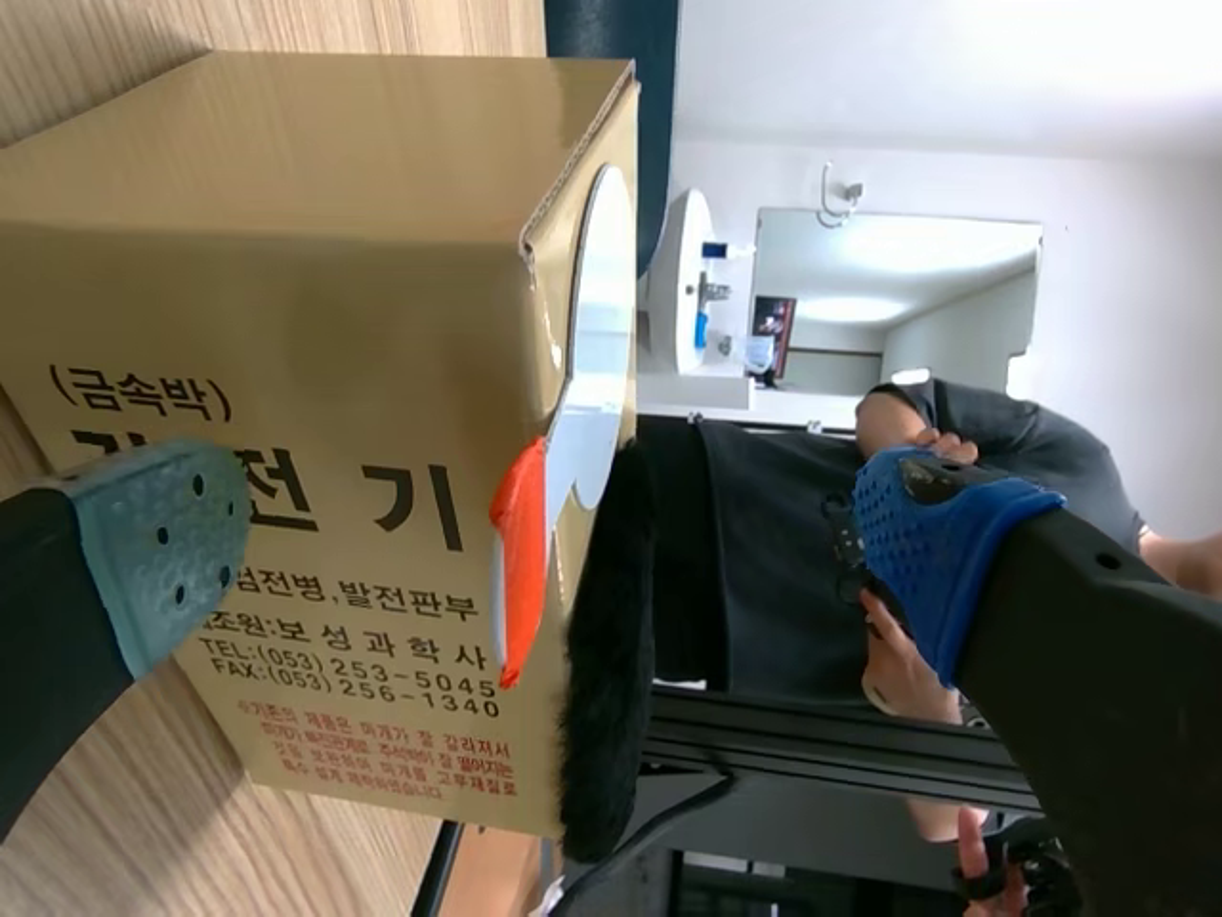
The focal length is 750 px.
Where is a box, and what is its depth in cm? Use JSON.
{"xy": [294, 258], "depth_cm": 10.2}
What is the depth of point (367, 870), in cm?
30.7
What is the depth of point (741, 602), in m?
0.884
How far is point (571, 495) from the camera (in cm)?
13.6
